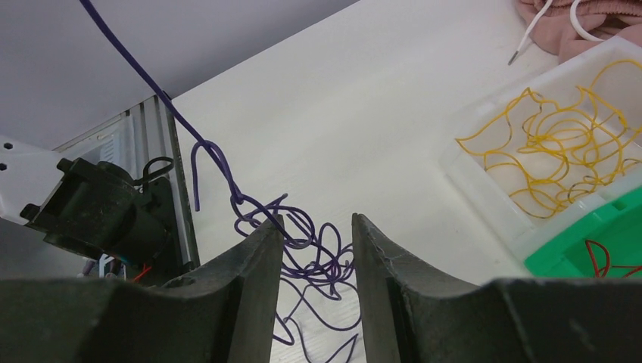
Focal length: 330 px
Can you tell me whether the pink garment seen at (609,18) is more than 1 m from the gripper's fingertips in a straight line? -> no
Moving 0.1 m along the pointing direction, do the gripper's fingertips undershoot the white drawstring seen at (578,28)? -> yes
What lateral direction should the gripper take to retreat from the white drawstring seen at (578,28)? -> left
